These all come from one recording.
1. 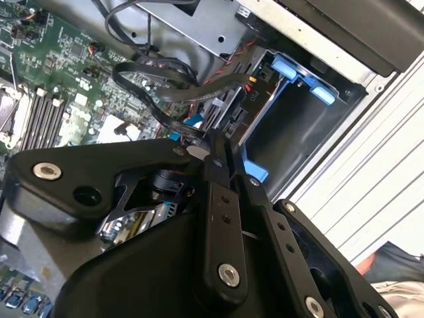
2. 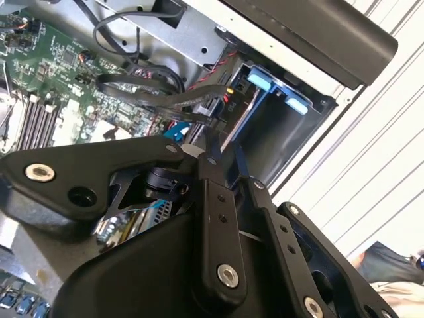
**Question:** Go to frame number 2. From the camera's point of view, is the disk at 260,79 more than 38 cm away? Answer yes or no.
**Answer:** no

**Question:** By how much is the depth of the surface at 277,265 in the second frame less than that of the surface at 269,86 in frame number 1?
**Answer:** 10.1 cm

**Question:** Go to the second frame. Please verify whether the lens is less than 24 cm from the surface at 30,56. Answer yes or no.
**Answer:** no

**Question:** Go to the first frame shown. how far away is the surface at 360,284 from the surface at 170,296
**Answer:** 6.6 cm

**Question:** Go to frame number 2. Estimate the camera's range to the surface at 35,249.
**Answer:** 6.3 cm

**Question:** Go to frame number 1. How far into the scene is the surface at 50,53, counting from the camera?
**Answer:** 30.6 cm

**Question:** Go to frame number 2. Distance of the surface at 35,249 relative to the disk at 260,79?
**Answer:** 15.4 cm

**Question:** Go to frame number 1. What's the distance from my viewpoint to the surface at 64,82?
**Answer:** 31.9 cm

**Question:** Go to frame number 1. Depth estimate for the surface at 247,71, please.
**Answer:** 18.8 cm

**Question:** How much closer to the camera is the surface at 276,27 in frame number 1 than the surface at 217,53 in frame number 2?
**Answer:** 7.7 cm

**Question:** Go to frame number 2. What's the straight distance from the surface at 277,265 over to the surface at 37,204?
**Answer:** 6.7 cm

